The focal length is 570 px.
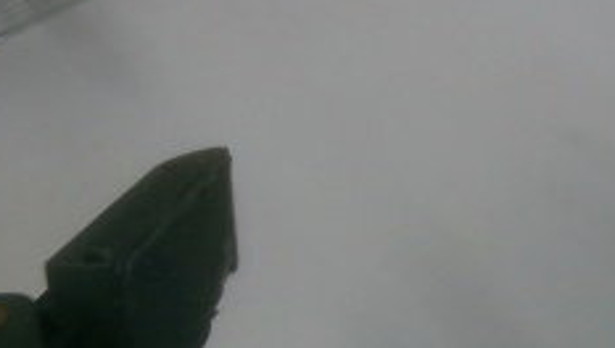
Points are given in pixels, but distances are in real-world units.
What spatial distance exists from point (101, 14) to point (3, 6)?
0.164ft

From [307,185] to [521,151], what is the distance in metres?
0.09

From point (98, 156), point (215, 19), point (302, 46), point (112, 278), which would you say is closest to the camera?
point (112, 278)

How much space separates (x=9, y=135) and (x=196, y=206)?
0.814 feet

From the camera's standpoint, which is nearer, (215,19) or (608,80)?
(608,80)

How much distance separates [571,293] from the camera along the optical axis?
18.9cm

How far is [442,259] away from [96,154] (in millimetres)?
165

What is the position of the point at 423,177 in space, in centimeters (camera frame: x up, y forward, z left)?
(-0.2, 23.2, -4.8)

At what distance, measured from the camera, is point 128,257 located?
2.72 inches

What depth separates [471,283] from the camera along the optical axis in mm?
200

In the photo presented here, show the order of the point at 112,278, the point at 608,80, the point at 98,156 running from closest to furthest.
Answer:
1. the point at 112,278
2. the point at 608,80
3. the point at 98,156

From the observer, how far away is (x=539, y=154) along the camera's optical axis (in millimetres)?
228

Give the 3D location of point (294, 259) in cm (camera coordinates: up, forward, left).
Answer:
(-3.2, 22.1, 0.4)

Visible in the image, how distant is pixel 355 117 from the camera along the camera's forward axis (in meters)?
0.26

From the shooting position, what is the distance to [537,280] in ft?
0.64

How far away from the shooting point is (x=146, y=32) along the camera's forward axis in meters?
0.33

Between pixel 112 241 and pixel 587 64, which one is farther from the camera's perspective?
pixel 587 64

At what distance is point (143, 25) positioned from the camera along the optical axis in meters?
0.34

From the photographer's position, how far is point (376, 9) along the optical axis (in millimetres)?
310

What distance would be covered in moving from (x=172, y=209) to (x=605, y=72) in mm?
237

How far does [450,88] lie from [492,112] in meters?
0.03

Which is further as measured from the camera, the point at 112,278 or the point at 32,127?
the point at 32,127

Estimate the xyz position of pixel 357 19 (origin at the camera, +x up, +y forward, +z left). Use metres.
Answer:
(0.084, 0.307, -0.028)
